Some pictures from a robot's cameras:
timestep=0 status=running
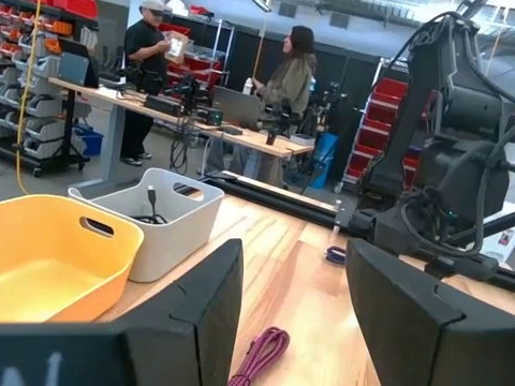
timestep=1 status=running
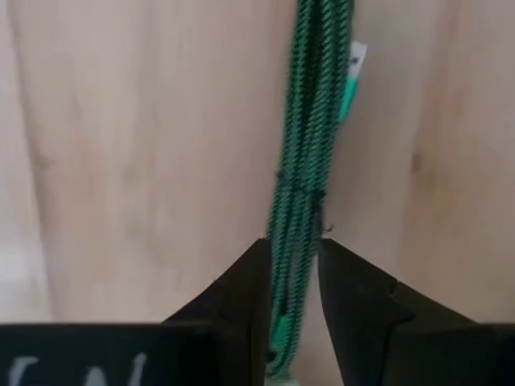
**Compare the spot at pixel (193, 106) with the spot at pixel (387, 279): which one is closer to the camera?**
the spot at pixel (387, 279)

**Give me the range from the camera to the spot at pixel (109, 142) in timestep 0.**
112.7 inches

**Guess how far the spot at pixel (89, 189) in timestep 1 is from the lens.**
7.3 inches

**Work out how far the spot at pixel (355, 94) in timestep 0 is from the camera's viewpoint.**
173.3 inches

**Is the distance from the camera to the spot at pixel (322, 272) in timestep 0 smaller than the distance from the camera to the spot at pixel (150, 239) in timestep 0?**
no

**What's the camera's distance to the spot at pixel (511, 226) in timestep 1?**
5.7 inches

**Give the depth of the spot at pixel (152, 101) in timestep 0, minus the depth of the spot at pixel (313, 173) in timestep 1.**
82.8 inches

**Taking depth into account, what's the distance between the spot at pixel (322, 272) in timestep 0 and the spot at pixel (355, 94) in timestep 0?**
167.2 inches

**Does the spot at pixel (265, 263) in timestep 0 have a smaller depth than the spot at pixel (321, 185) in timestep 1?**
no

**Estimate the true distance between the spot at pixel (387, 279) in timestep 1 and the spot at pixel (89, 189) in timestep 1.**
6.4 inches

